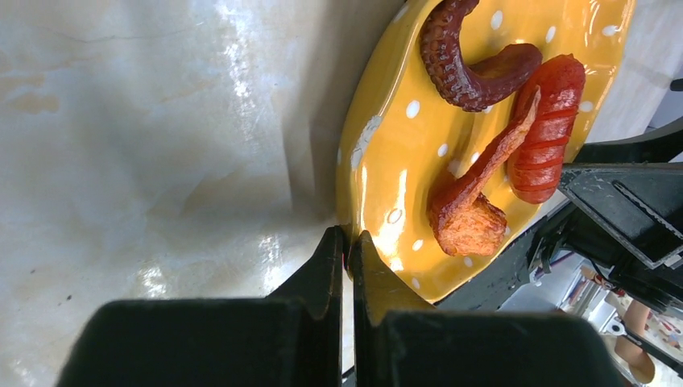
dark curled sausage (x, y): x=459, y=56
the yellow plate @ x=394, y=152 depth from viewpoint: 5.6 in
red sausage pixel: x=548, y=128
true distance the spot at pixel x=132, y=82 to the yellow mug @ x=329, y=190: not visible
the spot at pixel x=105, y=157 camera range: 3.4 in
